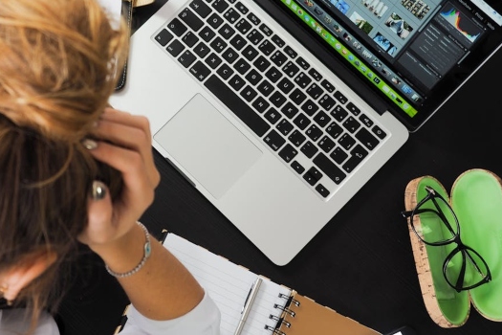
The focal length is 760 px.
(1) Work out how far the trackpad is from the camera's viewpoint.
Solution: 0.915 m.
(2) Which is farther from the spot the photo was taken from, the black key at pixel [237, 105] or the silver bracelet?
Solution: The black key.
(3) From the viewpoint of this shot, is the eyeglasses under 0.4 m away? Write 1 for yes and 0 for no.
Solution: 0
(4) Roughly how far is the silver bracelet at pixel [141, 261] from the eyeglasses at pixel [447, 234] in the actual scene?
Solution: 0.381 m.
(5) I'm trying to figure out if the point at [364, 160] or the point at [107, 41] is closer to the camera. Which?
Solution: The point at [107, 41].
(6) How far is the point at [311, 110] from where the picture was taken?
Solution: 0.919 m.
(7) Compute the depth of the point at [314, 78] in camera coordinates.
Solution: 0.926 m.
